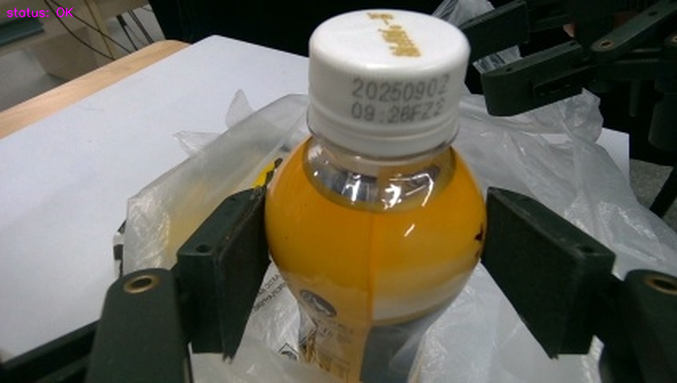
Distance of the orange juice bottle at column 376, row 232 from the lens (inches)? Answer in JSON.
{"result_in": 2.7}
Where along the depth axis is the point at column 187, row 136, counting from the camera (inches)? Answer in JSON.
{"result_in": 11.9}
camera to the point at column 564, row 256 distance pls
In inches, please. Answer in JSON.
{"result_in": 2.5}
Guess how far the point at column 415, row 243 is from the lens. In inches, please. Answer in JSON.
{"result_in": 2.7}
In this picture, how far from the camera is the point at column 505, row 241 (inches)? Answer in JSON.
{"result_in": 3.2}
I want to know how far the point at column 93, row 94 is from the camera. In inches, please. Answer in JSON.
{"result_in": 14.2}
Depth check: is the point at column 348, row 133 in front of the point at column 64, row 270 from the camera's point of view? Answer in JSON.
{"result": true}
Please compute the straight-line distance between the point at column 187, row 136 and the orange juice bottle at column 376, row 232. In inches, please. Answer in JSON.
{"result_in": 10.9}
